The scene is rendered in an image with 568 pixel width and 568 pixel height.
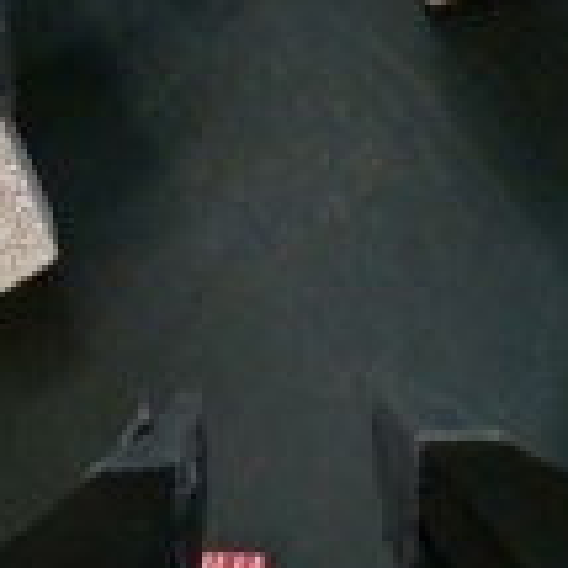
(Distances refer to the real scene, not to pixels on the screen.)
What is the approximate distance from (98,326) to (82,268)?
20 millimetres

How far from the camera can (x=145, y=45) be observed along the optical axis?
0.352 metres

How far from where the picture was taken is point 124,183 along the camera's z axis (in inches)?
13.18

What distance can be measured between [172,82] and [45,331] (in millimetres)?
93

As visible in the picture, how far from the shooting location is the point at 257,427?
30.0 centimetres

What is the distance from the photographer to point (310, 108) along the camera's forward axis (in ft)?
1.094

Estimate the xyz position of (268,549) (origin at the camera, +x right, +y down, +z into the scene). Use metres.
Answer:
(-0.006, 0.069, 0.288)

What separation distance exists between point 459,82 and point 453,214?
0.042 meters

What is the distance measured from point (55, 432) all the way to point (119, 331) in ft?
0.121

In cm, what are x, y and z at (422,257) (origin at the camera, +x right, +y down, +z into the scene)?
(5.1, -0.7, 31.2)

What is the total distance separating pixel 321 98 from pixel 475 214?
0.230 ft

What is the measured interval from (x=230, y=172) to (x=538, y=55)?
12.4 centimetres

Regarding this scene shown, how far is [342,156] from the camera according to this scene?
32.6 cm

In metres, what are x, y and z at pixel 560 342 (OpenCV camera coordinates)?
(0.097, 0.016, 0.297)

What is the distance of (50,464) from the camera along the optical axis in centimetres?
30.5

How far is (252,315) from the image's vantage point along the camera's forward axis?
313 millimetres

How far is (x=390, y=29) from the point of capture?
0.339m

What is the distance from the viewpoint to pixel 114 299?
0.321 meters
